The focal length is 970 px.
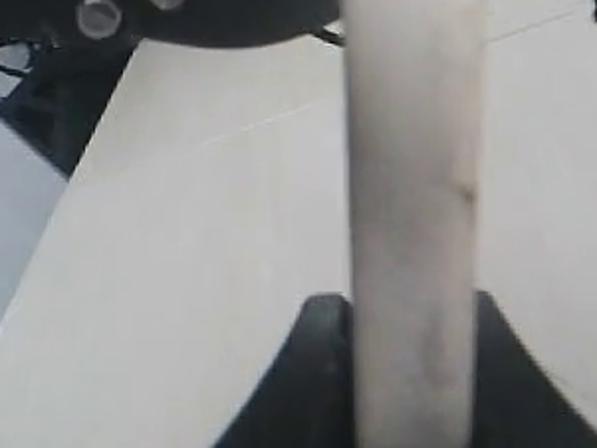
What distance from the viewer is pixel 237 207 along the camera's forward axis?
686 mm

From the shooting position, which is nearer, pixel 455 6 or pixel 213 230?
pixel 455 6

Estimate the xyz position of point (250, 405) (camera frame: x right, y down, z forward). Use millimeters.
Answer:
(-4, 17, 94)

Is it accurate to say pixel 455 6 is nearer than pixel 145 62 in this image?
Yes

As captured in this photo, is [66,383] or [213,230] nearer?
[66,383]

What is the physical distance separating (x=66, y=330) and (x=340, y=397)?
578 mm

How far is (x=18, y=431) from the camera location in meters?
0.584

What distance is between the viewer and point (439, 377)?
0.083 metres

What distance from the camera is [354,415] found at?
95 mm

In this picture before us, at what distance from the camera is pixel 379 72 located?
0.070m

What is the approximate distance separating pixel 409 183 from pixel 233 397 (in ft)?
1.510

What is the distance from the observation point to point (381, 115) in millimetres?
72

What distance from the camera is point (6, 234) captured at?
1.429 m

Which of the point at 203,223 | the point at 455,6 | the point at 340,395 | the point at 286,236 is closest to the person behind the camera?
the point at 455,6

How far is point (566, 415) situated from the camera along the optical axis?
0.293 ft

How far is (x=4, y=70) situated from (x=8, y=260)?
32.3cm

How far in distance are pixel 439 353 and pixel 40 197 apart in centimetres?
137.8

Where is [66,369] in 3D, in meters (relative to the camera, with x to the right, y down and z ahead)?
(-0.136, 0.084, 0.615)

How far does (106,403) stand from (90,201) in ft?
0.869

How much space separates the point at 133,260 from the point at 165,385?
14.9 centimetres

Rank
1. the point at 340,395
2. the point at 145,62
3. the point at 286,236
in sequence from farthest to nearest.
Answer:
1. the point at 145,62
2. the point at 286,236
3. the point at 340,395

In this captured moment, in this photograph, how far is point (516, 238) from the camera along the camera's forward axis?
525 millimetres

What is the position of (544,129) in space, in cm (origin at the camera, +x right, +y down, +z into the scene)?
(15.3, -5.8, 59.7)
